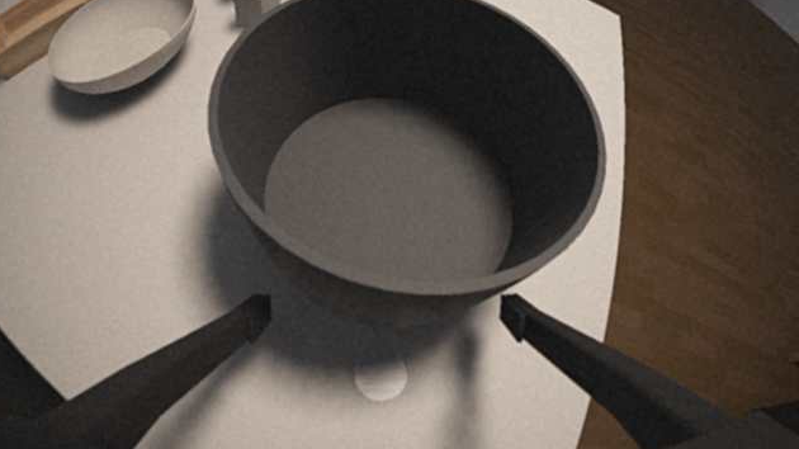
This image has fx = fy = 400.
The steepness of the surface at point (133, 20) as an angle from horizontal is 35 degrees.
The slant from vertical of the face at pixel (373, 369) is 90 degrees.
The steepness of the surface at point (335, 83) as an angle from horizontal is 84 degrees.
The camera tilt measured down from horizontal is 63 degrees.
